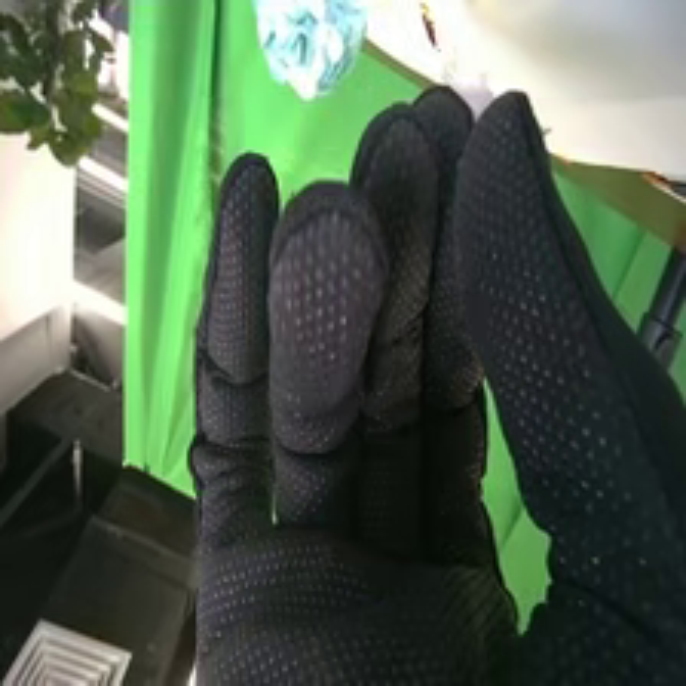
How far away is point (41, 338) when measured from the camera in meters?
2.856

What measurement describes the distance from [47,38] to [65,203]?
1.004m

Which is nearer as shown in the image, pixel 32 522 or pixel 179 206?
pixel 179 206

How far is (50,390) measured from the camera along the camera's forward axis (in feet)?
8.767

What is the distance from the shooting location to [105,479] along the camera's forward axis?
2.269m

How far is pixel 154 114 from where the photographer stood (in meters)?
1.075

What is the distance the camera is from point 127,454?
131.0 centimetres

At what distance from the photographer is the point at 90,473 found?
228.7 cm

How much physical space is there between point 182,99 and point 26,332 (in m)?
2.618

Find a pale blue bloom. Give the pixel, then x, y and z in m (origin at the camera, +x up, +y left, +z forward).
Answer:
(310,38), at (0.064, 0.013, 0.129)

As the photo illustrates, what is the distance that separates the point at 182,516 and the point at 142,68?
165.4cm

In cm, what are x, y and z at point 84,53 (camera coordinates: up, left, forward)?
(110.9, 180.0, 235.3)

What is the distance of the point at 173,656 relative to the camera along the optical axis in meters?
1.694

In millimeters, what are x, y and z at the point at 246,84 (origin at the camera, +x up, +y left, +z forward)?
(452, 313, 1080)

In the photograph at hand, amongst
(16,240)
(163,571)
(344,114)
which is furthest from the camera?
(16,240)

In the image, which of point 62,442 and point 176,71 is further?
point 62,442

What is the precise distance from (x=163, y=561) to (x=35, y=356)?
5.981ft

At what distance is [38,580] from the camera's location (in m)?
1.887
